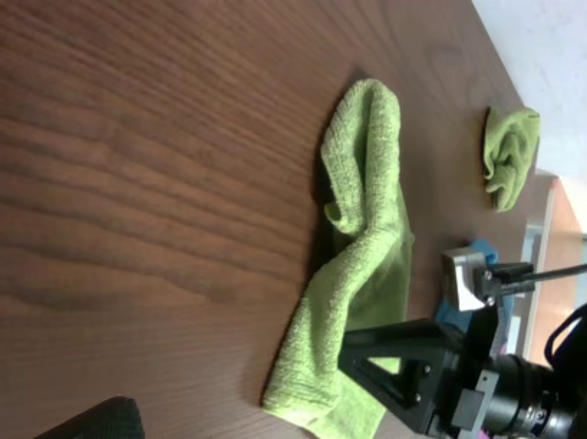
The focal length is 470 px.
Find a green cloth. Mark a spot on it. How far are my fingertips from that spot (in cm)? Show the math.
Where the fingertips would meet: at (346, 423), depth ≈ 9.5 cm
Green cloth: at (358, 141), depth ≈ 33.7 cm
Ahead = object depth - fingertip depth = 33.7 - 9.5 = 24.2 cm
Right of the fingertips ≈ 0.6 cm
Down from the fingertips ≈ -11.9 cm
Distance = √(ahead² + right² + down²) = √(24.2² + 0.6² + (-11.9)²) = 27.0 cm
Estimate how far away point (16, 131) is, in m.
0.17
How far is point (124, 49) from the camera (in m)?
0.19
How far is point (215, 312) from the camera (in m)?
0.26
